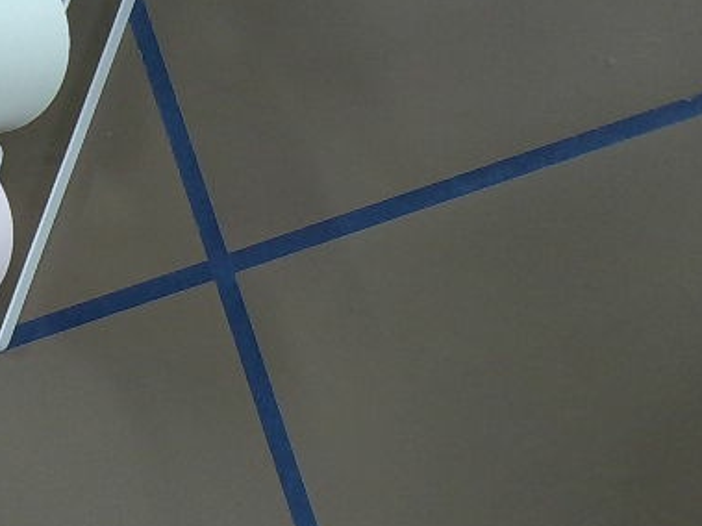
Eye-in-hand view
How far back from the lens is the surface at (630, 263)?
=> 41.2cm.
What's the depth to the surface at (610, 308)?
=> 41.0cm.
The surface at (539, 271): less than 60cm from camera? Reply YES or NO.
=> YES.
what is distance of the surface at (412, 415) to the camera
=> 40.4cm.
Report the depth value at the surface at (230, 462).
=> 39.9cm.
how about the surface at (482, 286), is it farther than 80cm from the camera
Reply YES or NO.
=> NO.
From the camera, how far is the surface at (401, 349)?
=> 40.5cm.
